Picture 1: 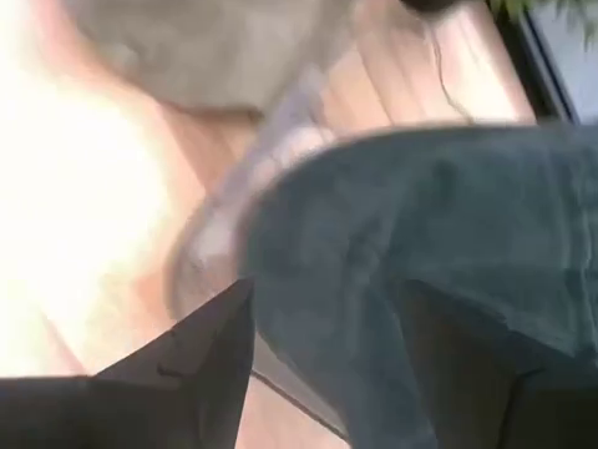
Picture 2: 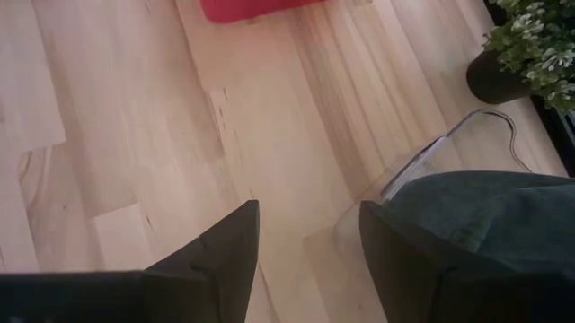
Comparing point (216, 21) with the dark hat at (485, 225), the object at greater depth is point (216, 21).
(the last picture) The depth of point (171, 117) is 29.9 cm.
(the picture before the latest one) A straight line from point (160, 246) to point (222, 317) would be 17.8 cm long.
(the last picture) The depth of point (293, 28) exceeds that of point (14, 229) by 7.9 cm.
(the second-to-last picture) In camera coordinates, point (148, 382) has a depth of 5.6 cm.
